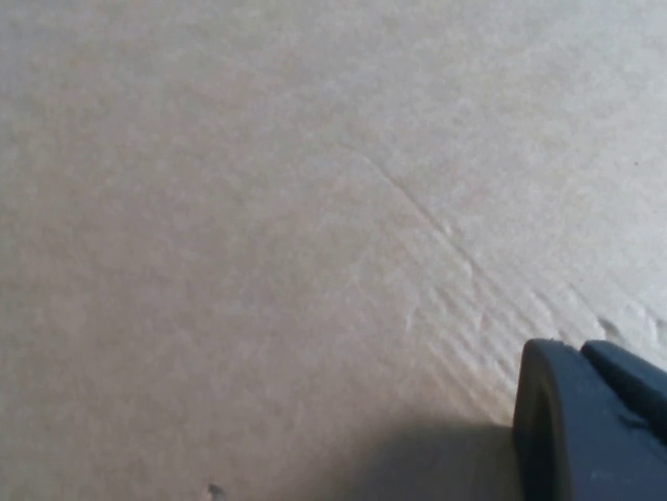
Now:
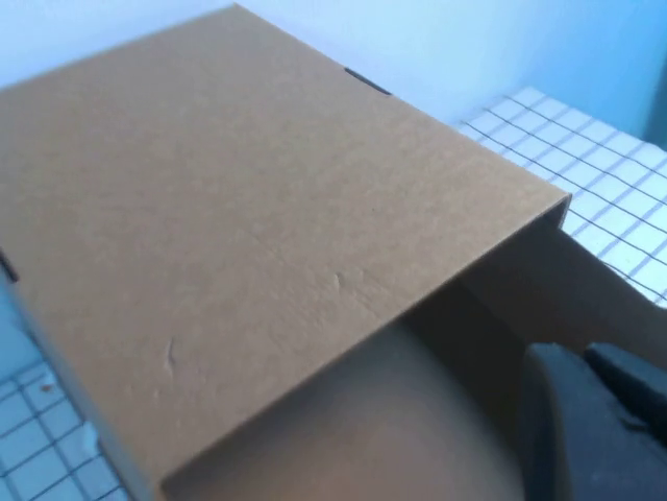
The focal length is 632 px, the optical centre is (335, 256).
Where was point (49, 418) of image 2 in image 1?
out of view
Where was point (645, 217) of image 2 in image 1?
out of view
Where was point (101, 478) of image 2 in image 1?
out of view
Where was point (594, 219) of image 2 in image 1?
out of view
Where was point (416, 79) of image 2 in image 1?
out of view
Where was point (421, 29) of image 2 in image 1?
out of view
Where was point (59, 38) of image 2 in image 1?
out of view
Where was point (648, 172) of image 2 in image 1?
out of view
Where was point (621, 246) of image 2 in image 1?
out of view
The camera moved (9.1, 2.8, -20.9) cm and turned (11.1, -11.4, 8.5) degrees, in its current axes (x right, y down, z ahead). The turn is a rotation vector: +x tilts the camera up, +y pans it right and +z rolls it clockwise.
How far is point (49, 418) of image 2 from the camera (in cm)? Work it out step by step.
In image 1: out of view, so can't triangulate
Depth by eye: about 49.9 cm
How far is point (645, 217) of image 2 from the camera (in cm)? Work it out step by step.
In image 1: out of view, so can't triangulate
Depth by eye: about 61.8 cm
